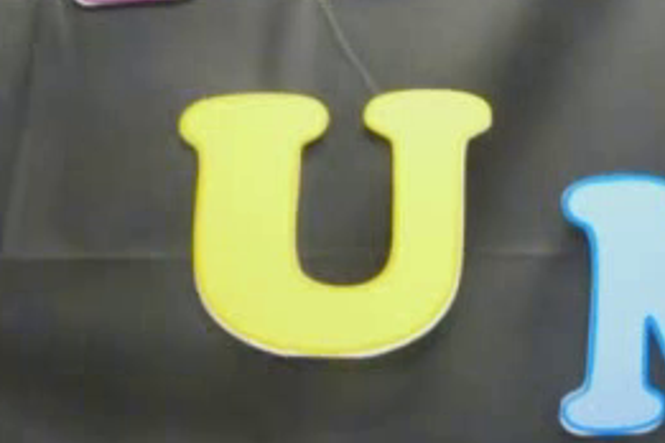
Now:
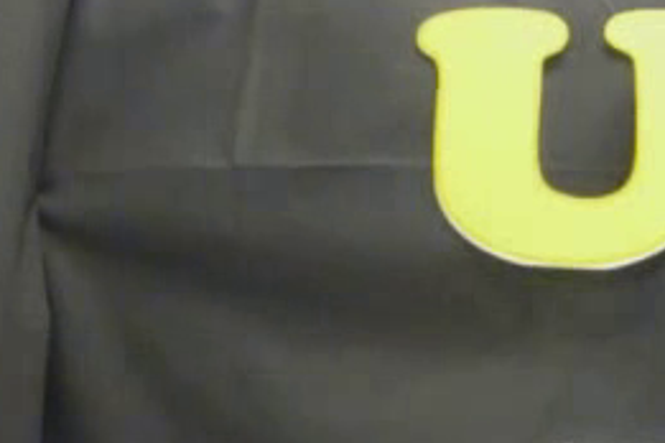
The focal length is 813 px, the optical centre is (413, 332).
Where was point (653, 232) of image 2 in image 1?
[410, 319]
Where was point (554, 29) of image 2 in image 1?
[313, 113]
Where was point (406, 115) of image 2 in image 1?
[168, 205]
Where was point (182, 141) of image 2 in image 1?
out of view
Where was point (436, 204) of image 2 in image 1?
[196, 296]
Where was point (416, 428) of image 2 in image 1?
out of view
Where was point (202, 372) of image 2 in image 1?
out of view
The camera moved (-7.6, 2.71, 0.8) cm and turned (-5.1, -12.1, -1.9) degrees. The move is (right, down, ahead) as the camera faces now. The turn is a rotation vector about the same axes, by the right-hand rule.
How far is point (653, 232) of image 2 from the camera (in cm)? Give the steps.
In image 1: (410, 319)
Lens distortion: too large to triangulate
Estimated depth ~ 84.0 cm
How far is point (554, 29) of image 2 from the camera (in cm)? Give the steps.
In image 1: (313, 113)
Lens distortion: too large to triangulate
Estimated depth ~ 85.2 cm
